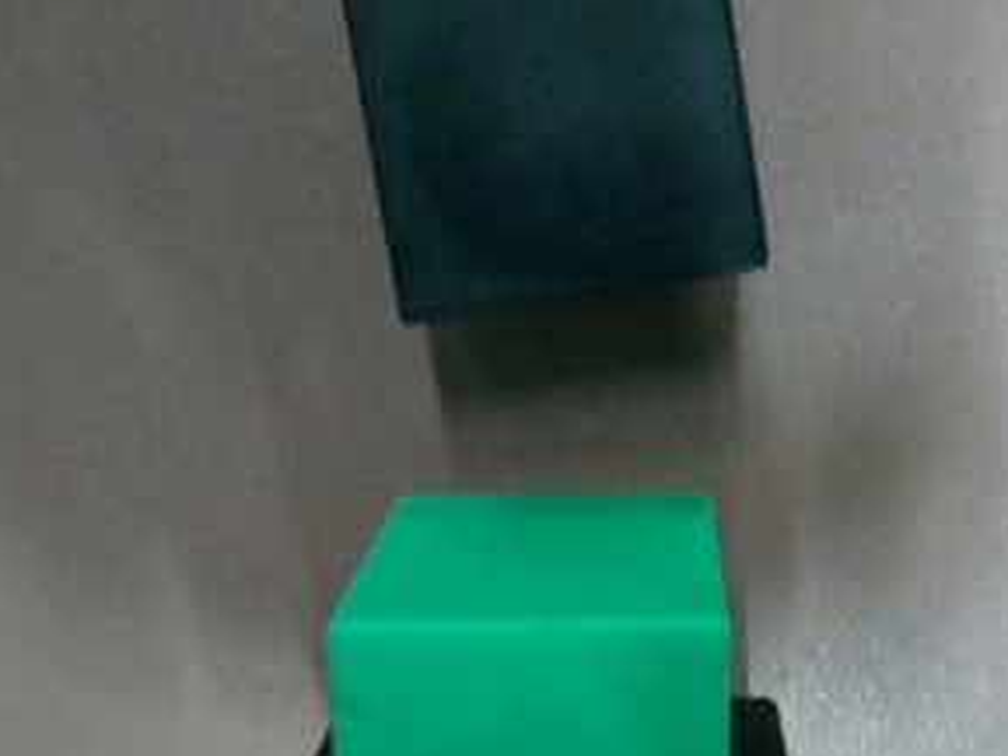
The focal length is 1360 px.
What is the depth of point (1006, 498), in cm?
16.4
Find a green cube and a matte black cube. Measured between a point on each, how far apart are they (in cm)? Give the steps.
Green cube: at (523, 642), depth ≈ 11.7 cm
Matte black cube: at (547, 64), depth ≈ 12.8 cm
Gap across the image ≈ 5.2 cm
Depth gap = 12.8 - 11.7 = 1.1 cm
Straight-line distance = sqrt(gap across the image^2 + depth gap^2) = sqrt(5.2^2 + 1.1^2) = 5.3 cm
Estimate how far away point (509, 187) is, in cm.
13.0
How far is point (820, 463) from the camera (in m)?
0.163
